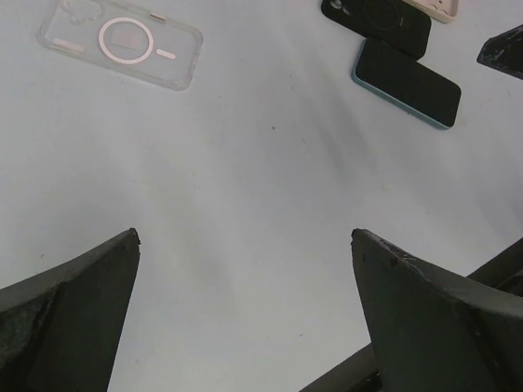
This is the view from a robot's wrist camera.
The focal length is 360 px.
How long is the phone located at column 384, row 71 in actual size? Best guess, 15 centimetres.
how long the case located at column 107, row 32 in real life I make the case located at column 107, row 32 about 15 centimetres.
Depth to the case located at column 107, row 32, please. It's roughly 38 centimetres from the lens.
